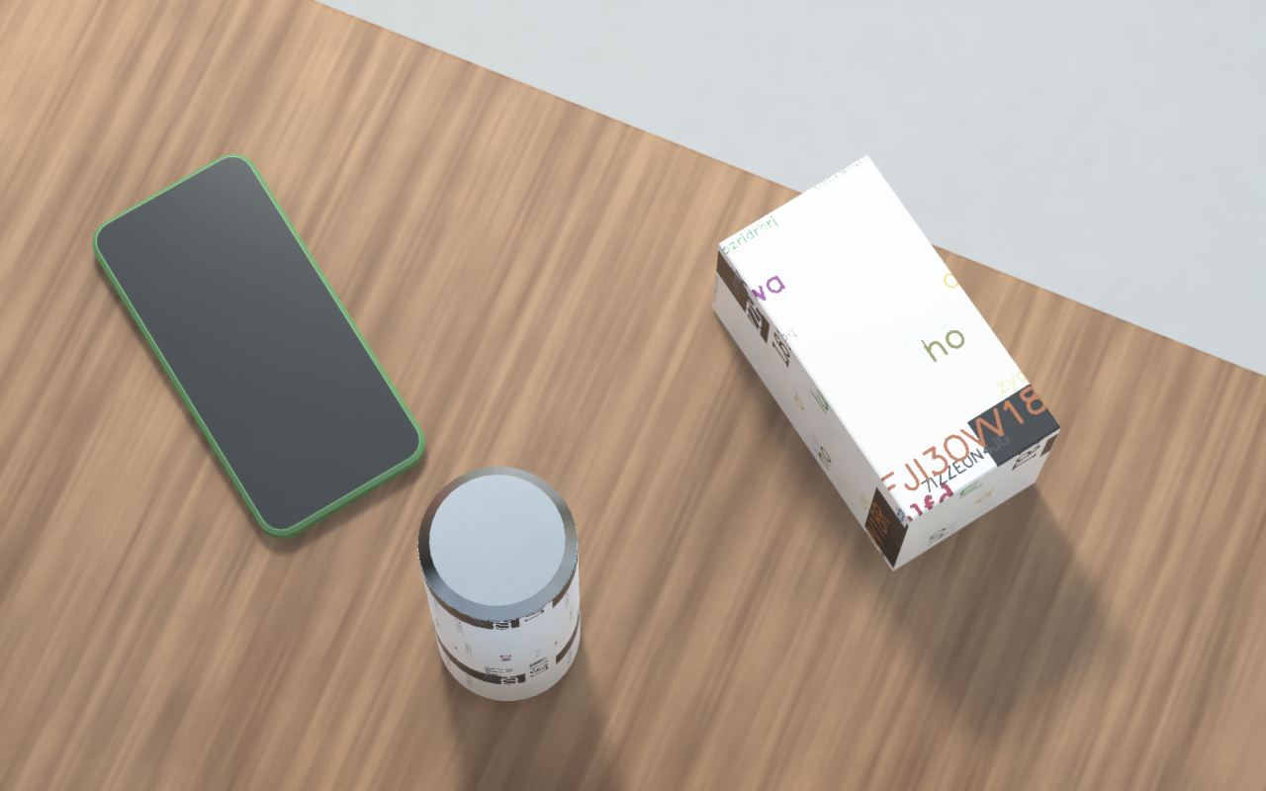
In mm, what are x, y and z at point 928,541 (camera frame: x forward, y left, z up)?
(1144, -110, -54)

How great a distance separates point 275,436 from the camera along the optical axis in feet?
3.81

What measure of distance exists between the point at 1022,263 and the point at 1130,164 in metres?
0.10

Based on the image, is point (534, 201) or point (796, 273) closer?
point (796, 273)

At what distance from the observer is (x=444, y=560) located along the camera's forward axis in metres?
1.02

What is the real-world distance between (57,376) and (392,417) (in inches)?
5.12

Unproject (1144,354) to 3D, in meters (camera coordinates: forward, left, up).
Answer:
(1.183, -0.197, 0.016)

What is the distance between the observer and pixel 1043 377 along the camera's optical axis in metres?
1.18

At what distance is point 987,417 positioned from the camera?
1100 millimetres

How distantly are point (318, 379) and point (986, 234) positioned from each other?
88.7 centimetres

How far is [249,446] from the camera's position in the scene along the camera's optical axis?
1.16 meters

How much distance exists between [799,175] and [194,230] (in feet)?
2.80

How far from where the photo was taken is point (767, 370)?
1161 mm

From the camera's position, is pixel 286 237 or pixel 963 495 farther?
pixel 286 237

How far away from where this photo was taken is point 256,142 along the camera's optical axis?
1207 millimetres

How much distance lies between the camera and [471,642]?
1053 millimetres

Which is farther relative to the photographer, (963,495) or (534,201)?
(534,201)
